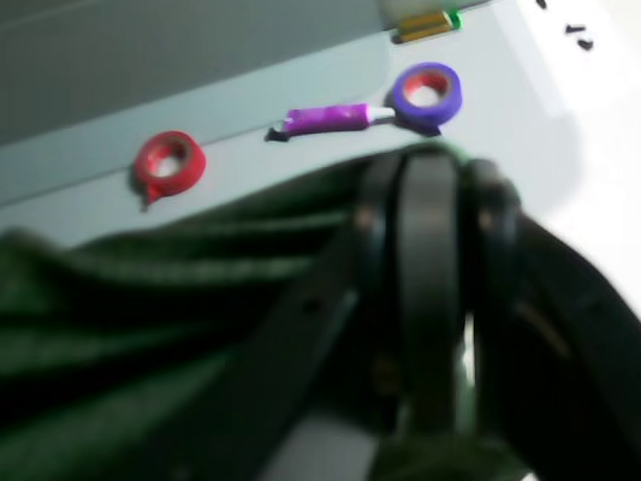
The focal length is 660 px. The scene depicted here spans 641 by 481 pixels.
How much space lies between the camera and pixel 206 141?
1.757ft

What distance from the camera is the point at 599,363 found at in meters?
0.07

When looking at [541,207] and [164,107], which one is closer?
[541,207]

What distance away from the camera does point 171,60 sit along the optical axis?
0.54 meters

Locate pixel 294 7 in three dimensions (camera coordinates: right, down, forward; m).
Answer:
(-0.016, -0.171, 0.504)

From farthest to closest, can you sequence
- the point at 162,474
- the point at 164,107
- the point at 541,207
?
the point at 164,107 > the point at 541,207 > the point at 162,474

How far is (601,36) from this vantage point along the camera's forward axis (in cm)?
46.3

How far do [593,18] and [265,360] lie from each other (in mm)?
486

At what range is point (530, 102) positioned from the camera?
0.46 metres

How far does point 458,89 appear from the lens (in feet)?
1.52

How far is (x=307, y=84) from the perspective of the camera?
531 millimetres

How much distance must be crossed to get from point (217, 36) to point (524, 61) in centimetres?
23.1

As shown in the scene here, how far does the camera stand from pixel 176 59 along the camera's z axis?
1.763ft

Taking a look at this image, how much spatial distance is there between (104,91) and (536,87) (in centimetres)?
33.3

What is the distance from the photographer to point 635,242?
37.9 centimetres

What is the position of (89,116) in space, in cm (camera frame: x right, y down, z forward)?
(-17.9, -9.9, 57.9)

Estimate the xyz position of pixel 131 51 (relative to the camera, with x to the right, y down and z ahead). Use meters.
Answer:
(-0.134, -0.139, 0.527)

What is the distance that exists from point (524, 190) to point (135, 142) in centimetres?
31.0

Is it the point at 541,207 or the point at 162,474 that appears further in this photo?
the point at 541,207

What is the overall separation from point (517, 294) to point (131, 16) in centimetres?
47.1

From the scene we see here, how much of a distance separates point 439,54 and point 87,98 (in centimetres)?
27.5

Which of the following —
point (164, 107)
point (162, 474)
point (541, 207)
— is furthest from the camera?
point (164, 107)
